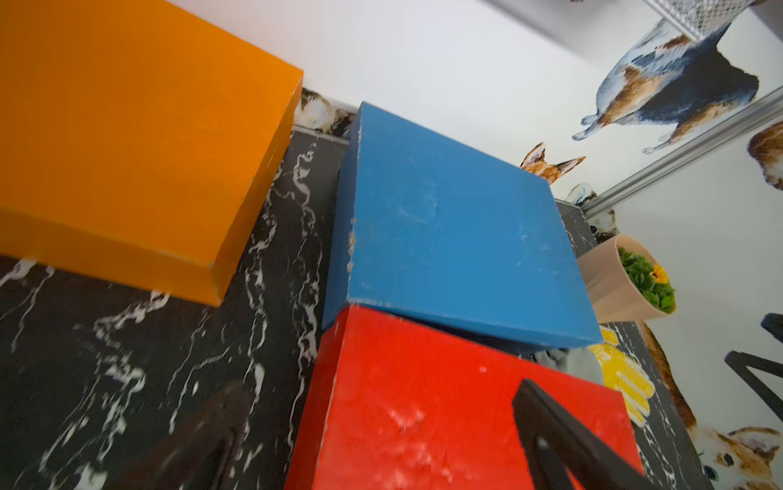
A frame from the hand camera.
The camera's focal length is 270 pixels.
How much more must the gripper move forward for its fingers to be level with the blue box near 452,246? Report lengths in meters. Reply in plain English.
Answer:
Looking down the gripper's axis, the fingertips are behind the blue box near 452,246 by 0.201 meters.
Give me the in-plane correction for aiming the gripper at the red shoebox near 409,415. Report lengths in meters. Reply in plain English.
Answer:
The planar move that aligns the end effector with the red shoebox near 409,415 is 0.020 meters to the right and 0.118 meters down.
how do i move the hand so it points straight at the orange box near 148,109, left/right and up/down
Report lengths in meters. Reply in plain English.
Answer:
In the wrist camera view, aligning the jaws with the orange box near 148,109 takes a move of 0.195 meters to the left and 0.076 meters up.
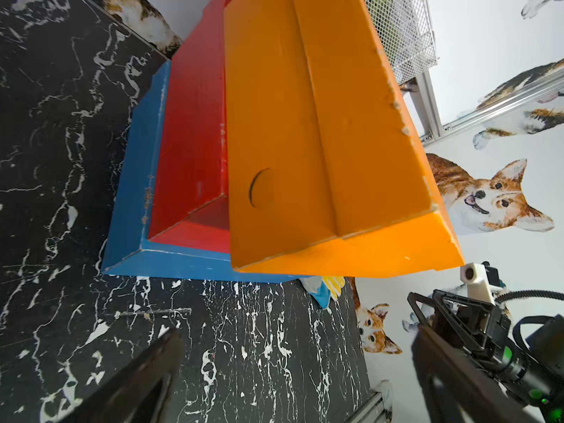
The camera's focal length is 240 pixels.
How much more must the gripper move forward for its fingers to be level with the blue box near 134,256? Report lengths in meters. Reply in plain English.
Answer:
Looking down the gripper's axis, the fingertips are behind the blue box near 134,256 by 0.127 meters.
